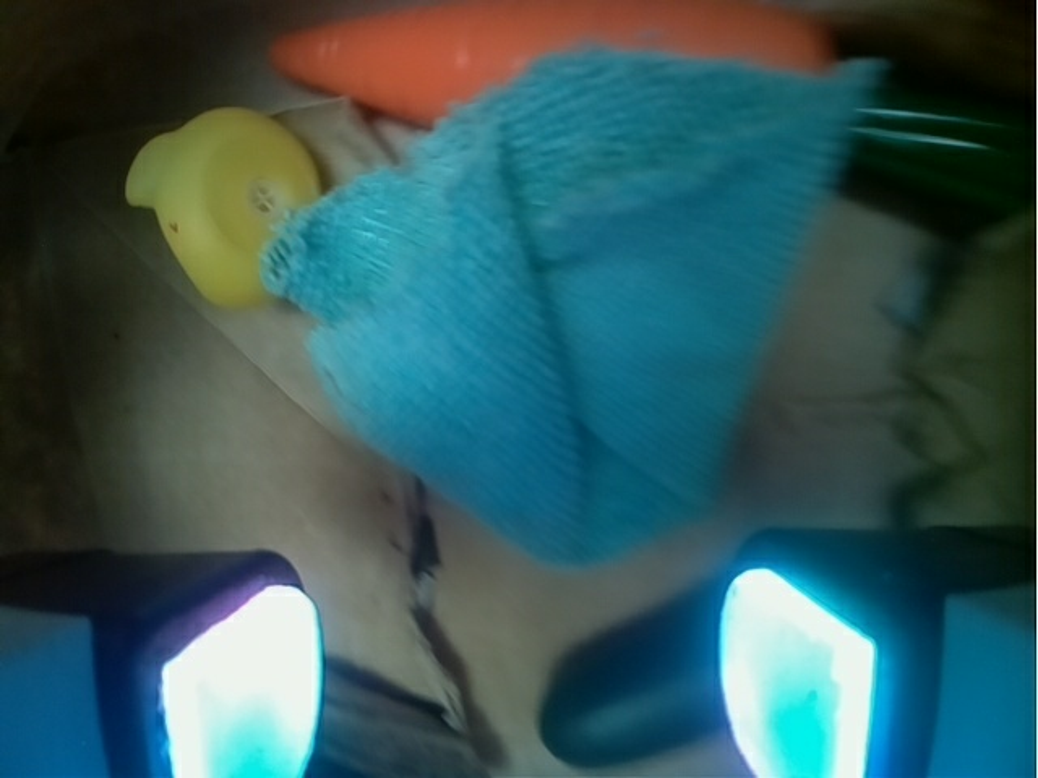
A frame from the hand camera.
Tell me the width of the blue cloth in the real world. 6.9 centimetres
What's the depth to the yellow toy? 8.3 centimetres
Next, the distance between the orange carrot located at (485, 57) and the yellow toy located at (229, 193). 4.6 centimetres
